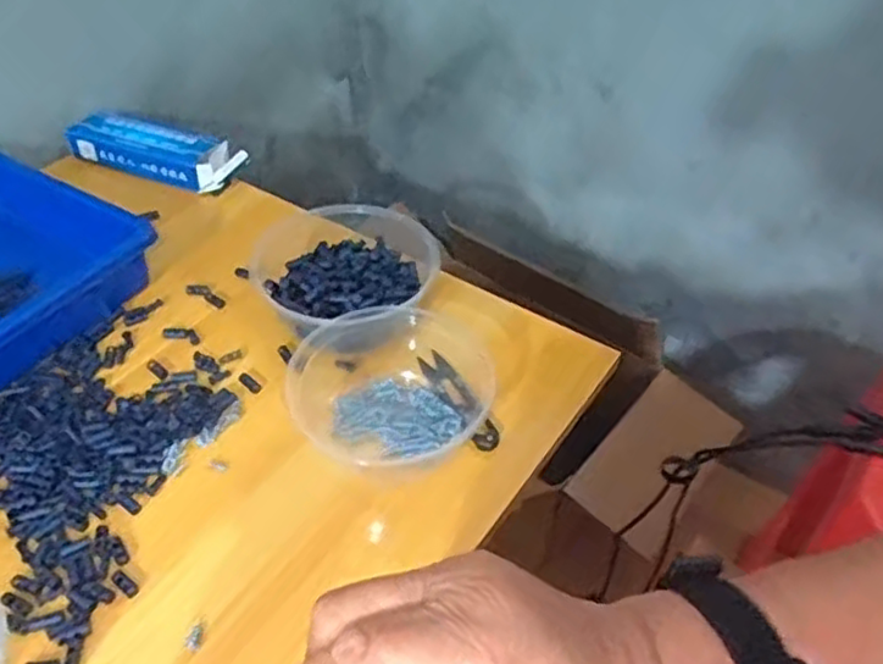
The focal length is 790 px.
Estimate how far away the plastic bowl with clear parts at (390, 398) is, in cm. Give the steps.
Edge pixels: (285, 387), (496, 387)
Real span ≈ 14.7 cm
Span in pixels = 496 - 285 = 211 px
Distance = focal length × real span / span in pixels = 790 × 14.7 / 211 = 55.0 cm
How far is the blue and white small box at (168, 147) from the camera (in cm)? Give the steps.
Edge pixels: (69, 127), (235, 172)
Real span ≈ 17.3 cm
Span in pixels = √((235 - 69)² + (172 - 127)²) = 172 px
Distance = focal length × real span / span in pixels = 790 × 17.3 / 172 = 79.5 cm
